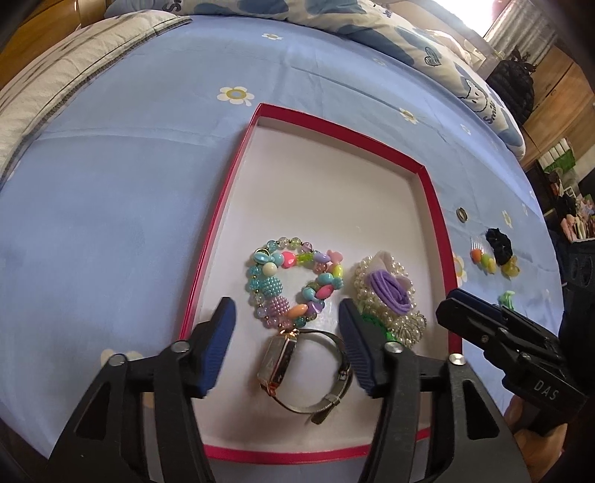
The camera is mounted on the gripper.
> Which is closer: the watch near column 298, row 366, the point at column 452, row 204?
the watch near column 298, row 366
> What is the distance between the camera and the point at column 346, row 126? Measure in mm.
266 mm
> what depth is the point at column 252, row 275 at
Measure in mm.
151 mm
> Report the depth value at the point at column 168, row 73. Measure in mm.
232 mm
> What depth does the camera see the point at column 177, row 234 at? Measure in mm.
152 mm
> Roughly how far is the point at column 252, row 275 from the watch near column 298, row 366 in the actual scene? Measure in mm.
69 mm
